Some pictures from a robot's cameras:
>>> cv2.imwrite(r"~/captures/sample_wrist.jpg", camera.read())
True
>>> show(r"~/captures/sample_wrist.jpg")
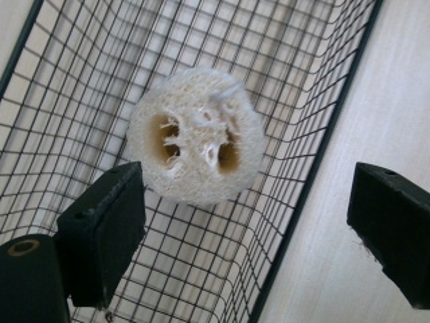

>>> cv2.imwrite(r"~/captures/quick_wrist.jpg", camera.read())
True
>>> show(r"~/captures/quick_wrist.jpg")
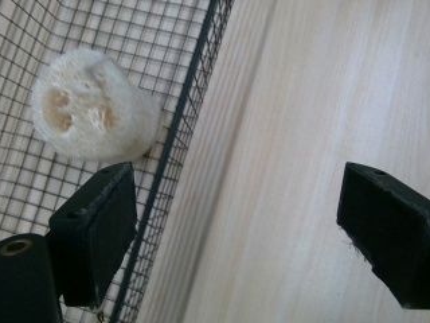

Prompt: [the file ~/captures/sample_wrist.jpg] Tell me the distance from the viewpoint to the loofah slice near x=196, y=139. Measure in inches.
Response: 5.0

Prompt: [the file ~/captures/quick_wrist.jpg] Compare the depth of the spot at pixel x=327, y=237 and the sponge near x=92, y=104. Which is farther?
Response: spot at pixel x=327, y=237

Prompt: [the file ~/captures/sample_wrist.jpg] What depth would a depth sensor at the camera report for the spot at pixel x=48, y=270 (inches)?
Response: 2.2

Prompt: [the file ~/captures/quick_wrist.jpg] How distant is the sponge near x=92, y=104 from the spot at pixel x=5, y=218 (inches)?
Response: 6.1

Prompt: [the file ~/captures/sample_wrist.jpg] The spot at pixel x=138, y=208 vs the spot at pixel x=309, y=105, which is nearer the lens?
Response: spot at pixel x=138, y=208

